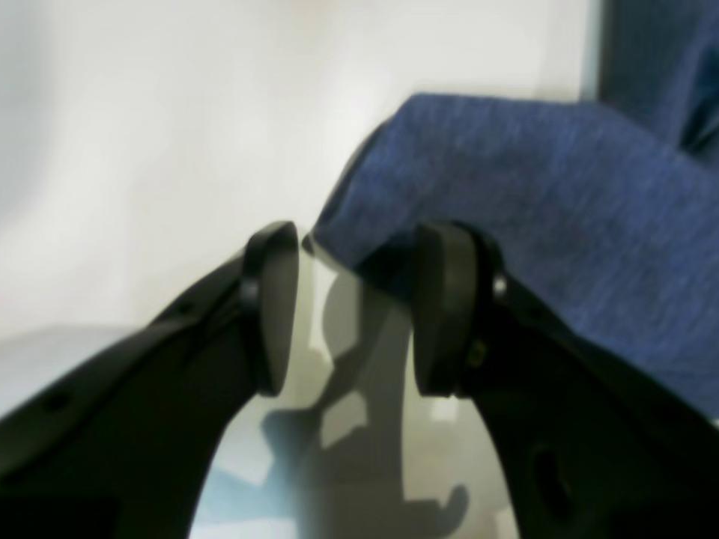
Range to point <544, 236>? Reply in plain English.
From the viewpoint of this photo, point <544, 236> is 127 millimetres away.
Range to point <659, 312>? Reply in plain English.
From the viewpoint of this photo, point <659, 312> is 130 millimetres away.
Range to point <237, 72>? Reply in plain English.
From the viewpoint of this photo, point <237, 72> is 126 millimetres away.
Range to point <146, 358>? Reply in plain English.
From the viewpoint of this photo, point <146, 358> is 65 millimetres away.
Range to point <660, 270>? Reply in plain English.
From the viewpoint of this photo, point <660, 270> is 132 millimetres away.
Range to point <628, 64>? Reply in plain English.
From the viewpoint of this photo, point <628, 64> is 145 millimetres away.
